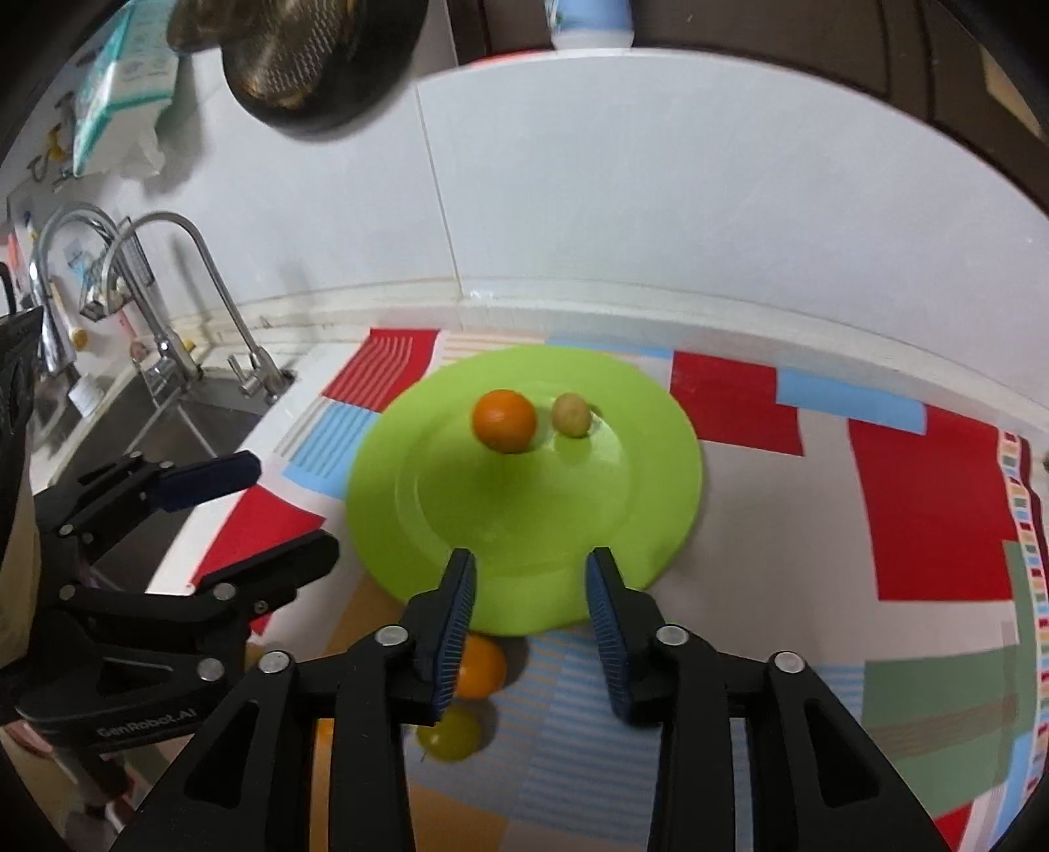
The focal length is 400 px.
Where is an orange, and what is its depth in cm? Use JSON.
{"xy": [504, 418], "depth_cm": 23.2}
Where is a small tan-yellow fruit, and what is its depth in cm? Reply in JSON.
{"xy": [570, 415], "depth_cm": 24.8}
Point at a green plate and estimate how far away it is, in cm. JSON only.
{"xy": [427, 489], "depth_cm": 24.6}
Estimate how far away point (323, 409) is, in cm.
30.8
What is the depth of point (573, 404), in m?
0.249
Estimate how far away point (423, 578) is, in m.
0.196
